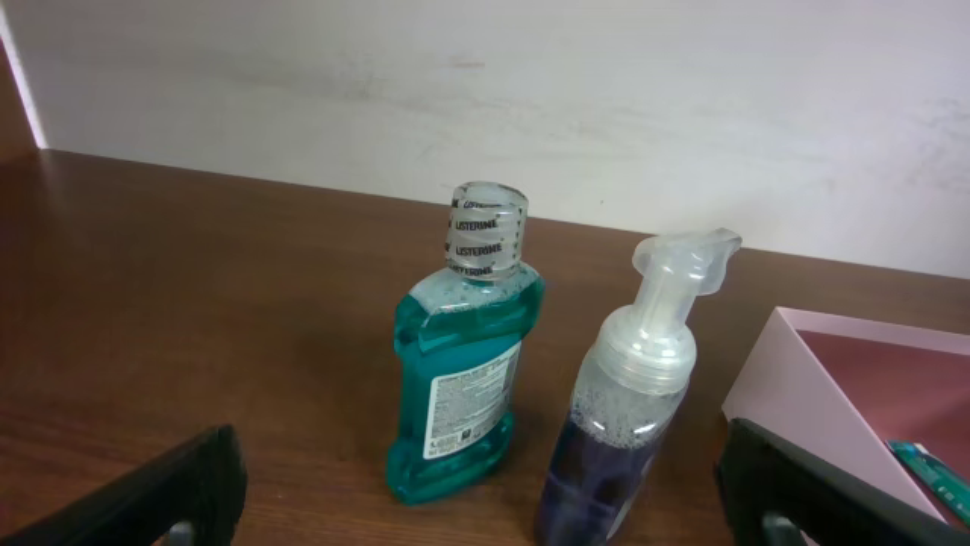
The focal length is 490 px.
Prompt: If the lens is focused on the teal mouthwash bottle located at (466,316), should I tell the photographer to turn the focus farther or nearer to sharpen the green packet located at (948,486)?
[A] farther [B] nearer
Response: A

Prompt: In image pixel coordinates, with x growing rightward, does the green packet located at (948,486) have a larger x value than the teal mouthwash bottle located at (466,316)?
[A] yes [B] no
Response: A

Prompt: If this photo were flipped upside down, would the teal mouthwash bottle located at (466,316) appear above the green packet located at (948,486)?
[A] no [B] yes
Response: A

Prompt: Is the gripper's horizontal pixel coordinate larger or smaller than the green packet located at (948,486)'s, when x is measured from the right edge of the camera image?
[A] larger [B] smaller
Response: A

